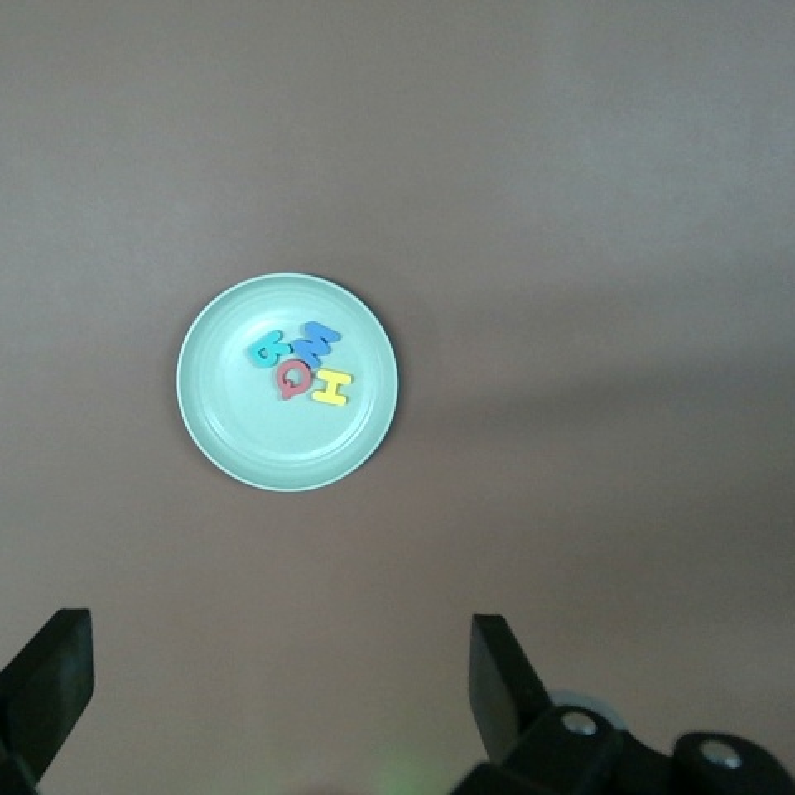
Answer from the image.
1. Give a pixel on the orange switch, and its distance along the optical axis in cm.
No orange switch in view.
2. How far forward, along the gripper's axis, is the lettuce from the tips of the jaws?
Not in view.
3. Find a mint green plate. Give the pixel, then the depth in cm.
(285, 438), 60.9 centimeters
